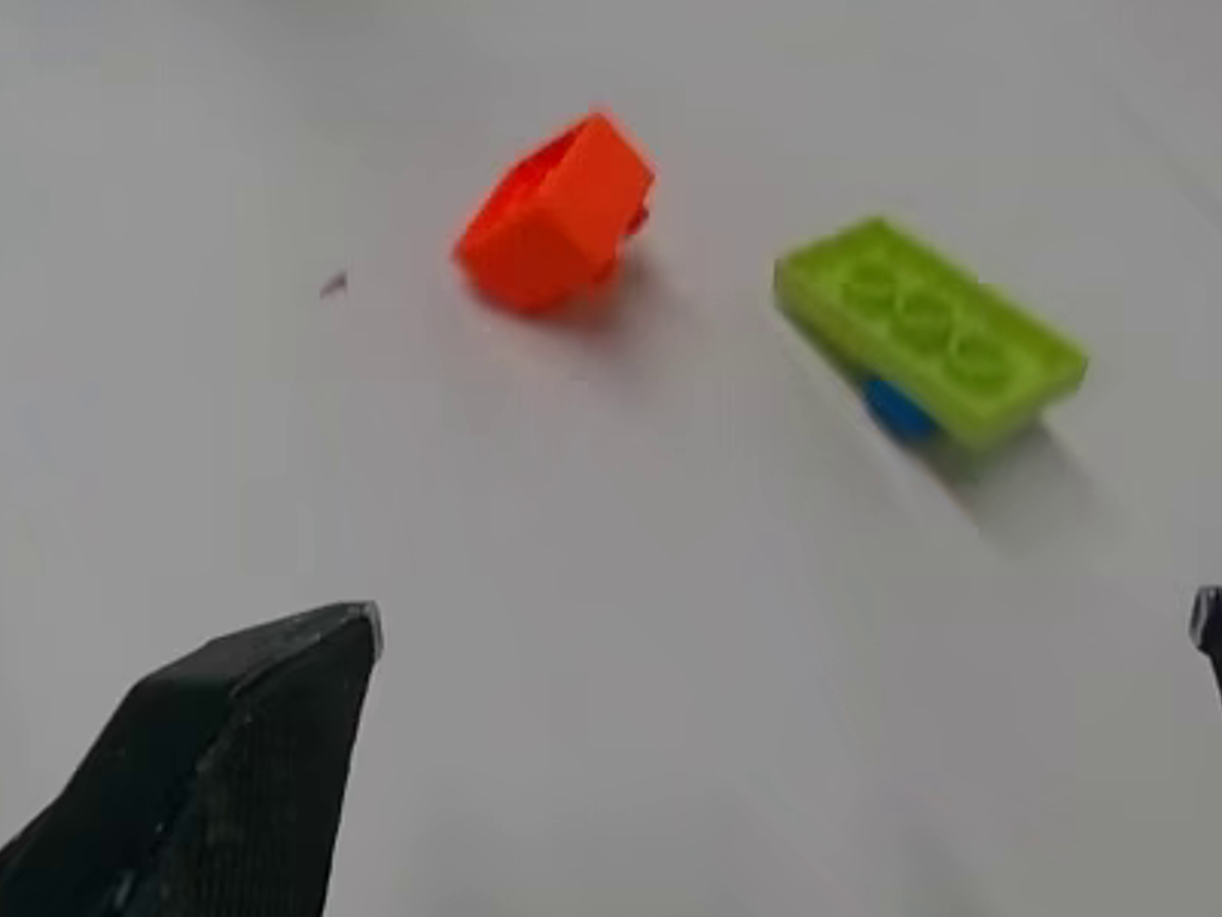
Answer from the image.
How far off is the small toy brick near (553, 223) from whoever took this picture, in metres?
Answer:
Around 0.234 metres.
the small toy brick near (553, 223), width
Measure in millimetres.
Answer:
Around 42 millimetres.
